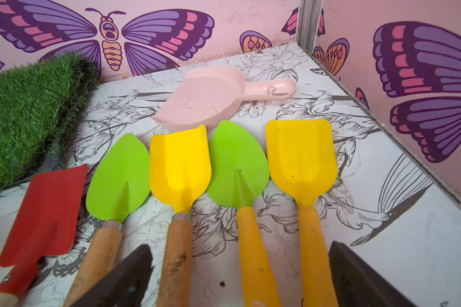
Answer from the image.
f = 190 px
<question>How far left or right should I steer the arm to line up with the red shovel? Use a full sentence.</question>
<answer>Taken left-right from the claw, the red shovel is located 19 centimeters to the left.</answer>
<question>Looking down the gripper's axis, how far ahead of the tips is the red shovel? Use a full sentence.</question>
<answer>Depth-wise, along the approach, the red shovel lies in front of the fingers by 6 centimeters.</answer>
